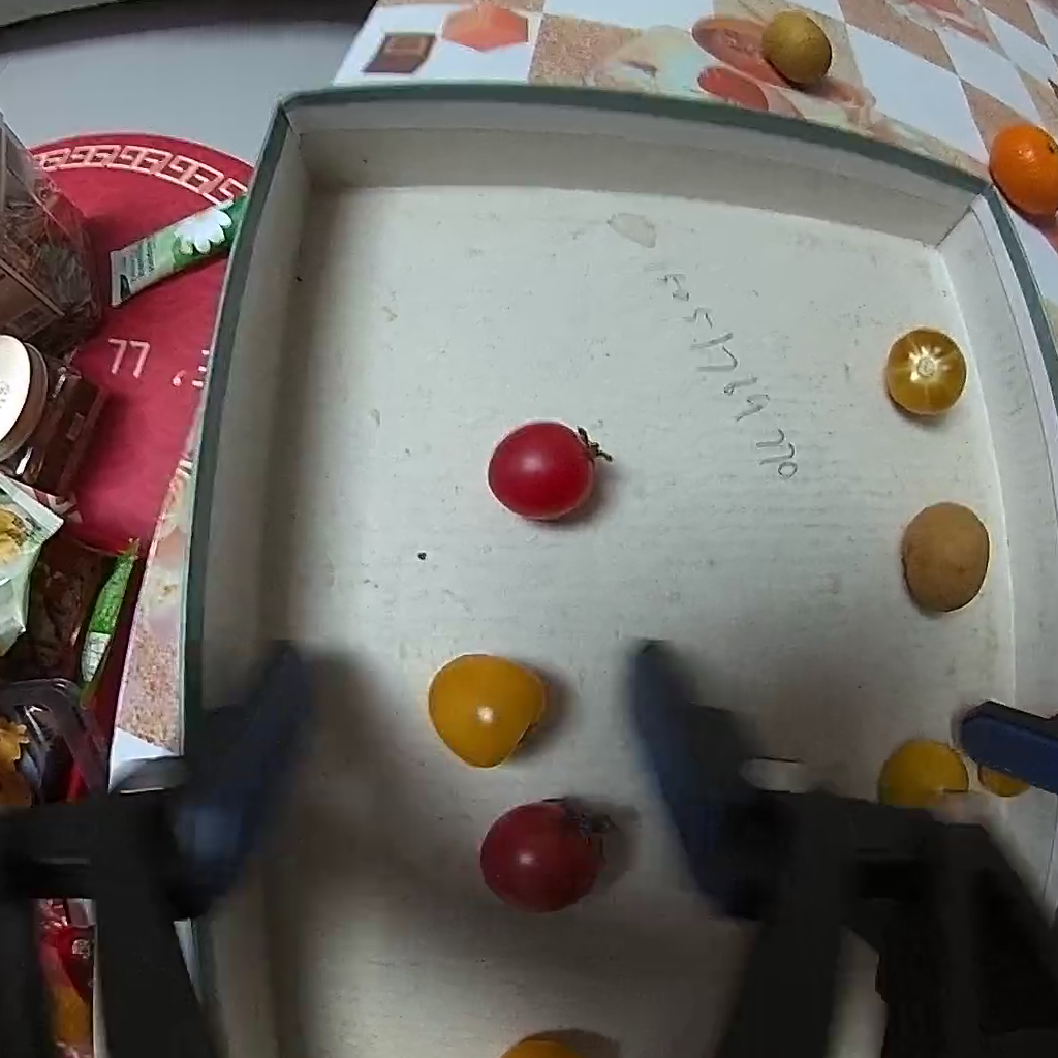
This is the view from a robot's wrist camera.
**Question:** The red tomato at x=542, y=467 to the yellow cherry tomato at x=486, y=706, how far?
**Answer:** 0.05 m

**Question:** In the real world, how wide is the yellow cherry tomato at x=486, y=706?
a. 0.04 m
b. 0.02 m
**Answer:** b

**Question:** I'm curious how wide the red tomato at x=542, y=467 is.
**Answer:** 0.02 m

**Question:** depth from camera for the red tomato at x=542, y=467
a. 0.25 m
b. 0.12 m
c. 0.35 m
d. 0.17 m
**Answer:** b

